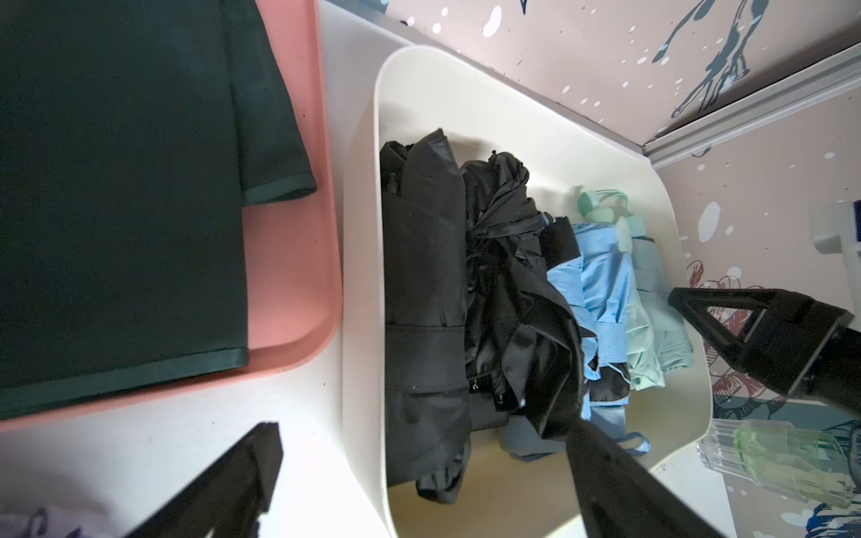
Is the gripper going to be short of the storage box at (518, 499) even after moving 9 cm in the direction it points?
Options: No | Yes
No
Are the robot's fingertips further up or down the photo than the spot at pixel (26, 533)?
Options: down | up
up
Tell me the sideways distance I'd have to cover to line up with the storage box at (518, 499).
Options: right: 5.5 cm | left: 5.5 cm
right: 5.5 cm
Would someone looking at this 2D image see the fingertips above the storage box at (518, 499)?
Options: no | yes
yes
